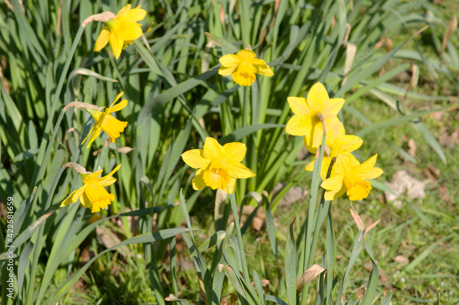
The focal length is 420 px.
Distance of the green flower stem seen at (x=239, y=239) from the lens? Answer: 50 centimetres
